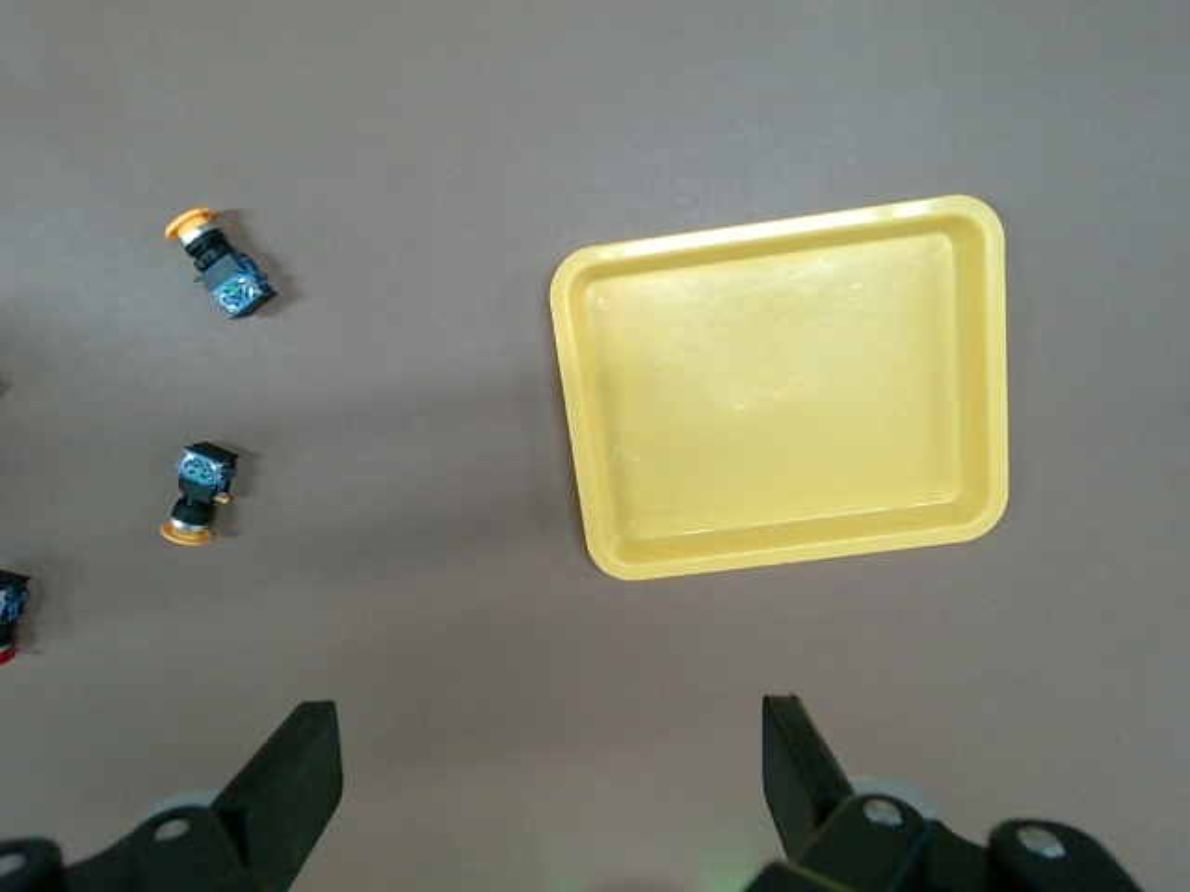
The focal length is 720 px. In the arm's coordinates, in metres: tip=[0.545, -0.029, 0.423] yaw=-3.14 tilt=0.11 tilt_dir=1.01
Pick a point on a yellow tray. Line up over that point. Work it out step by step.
Yellow tray: at (787, 391)
Going straight down, the gripper lands at: (611, 412)
Offset right in the image ≈ 0.139 m
Offset up in the image ≈ 0.017 m
Image right, in the arm's axes = (cos(yaw), sin(yaw)) = (cos(-3.14), sin(-3.14)) = (-1.000, -0.002)
Image up, in the arm's axes = (-sin(yaw), cos(yaw)) = (0.002, -1.000)
Move = offset right × image right + offset up × image up = 0.139 × (-1.000, -0.002) + 0.017 × (0.002, -1.000) = (-0.139, -0.017) m
New position = tip + move = (0.545, -0.029) + (-0.139, -0.017) = (0.406, -0.046) m
Distance to move = √((-0.139)² + (-0.017)²) = 0.140 m
Already lined up (within 0.02 m)? 0.140 ≥ 0.02, so no
